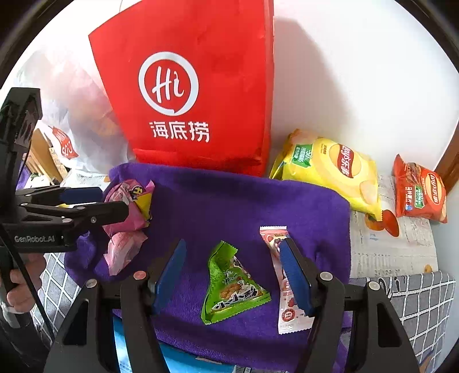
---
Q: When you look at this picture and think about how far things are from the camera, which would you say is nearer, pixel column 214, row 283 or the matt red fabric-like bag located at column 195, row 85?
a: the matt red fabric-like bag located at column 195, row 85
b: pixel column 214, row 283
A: b
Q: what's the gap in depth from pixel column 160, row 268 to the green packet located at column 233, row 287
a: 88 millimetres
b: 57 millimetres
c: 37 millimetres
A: b
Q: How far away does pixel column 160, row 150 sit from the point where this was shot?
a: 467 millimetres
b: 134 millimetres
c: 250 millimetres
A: c
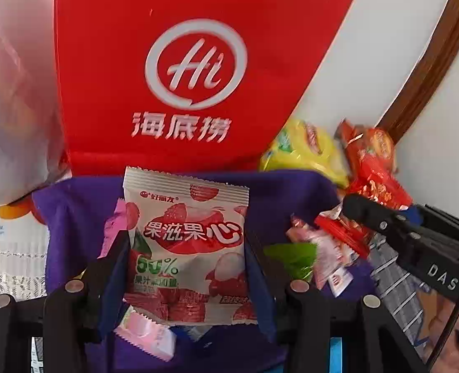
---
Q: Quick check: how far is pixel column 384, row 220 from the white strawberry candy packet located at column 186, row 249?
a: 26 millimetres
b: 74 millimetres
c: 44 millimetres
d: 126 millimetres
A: d
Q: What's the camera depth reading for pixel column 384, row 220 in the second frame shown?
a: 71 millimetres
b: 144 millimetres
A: b
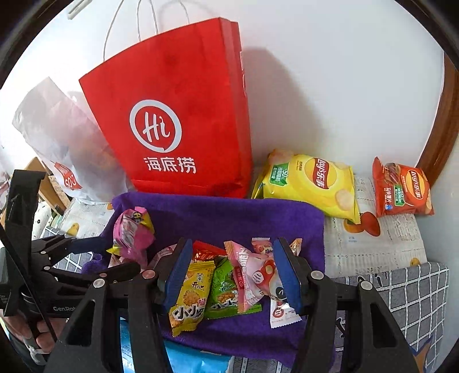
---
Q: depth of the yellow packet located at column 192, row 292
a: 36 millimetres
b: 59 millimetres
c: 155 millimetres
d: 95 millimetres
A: c
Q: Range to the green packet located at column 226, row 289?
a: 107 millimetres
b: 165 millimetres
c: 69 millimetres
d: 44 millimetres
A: b
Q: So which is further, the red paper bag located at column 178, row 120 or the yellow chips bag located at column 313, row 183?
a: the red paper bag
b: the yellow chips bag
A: b
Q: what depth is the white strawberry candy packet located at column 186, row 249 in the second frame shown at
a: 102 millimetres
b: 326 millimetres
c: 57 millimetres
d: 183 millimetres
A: a
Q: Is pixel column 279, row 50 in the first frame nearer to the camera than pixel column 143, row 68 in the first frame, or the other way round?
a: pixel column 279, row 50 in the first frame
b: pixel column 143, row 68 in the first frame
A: b
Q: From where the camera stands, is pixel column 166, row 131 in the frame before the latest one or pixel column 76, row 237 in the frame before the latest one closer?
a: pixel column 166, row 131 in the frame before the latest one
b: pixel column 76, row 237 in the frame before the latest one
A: b
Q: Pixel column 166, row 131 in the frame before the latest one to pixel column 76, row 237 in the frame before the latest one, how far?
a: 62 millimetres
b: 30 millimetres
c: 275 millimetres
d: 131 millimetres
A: d
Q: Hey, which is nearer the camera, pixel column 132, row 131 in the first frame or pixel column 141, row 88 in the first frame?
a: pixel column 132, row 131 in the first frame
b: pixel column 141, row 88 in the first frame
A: b
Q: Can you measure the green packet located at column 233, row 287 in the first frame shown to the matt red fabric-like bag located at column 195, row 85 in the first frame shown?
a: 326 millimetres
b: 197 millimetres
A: b
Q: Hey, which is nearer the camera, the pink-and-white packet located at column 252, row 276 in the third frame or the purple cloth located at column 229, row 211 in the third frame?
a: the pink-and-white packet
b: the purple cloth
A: a
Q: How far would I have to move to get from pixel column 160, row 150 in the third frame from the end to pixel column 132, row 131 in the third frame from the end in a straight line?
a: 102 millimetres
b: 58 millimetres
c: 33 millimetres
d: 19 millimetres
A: b
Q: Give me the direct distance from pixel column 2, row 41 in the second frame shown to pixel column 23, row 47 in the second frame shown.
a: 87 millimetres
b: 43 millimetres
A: b
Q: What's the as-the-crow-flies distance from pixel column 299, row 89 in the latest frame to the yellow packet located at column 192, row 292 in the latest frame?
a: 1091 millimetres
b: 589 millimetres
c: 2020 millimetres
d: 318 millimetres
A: d
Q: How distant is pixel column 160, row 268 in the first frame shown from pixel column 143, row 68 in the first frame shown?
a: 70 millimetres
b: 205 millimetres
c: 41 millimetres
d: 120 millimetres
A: b
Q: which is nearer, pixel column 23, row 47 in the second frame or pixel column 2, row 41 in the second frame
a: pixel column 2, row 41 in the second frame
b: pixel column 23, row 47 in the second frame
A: a
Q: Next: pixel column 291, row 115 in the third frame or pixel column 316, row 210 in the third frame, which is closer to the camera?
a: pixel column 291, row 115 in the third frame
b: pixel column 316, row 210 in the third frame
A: b
